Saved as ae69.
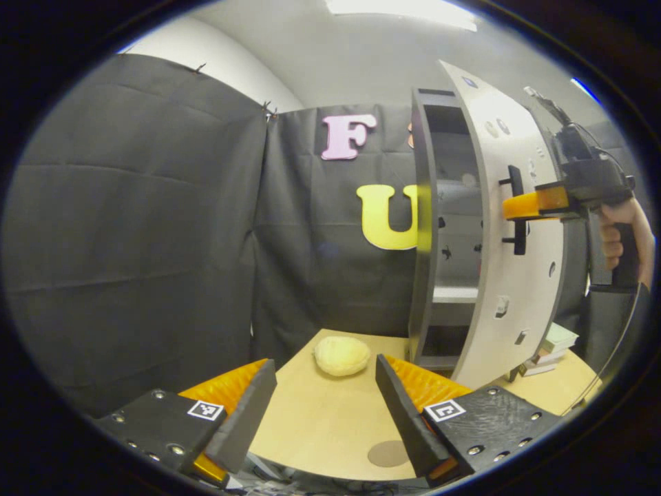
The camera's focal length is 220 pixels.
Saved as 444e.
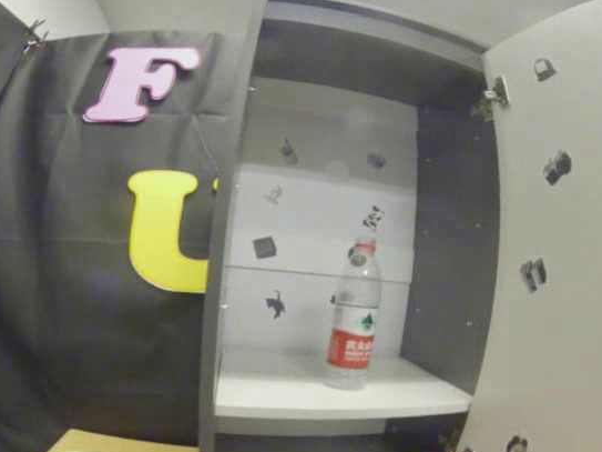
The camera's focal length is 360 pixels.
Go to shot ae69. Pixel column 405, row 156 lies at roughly 96.3 centimeters from the camera.
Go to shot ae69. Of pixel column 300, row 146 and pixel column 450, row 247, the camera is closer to pixel column 450, row 247.
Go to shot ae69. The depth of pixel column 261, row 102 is 118.8 centimeters.
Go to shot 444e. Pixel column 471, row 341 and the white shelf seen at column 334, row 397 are 21.9 centimeters apart.
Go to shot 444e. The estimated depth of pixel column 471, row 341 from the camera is 44.1 centimeters.
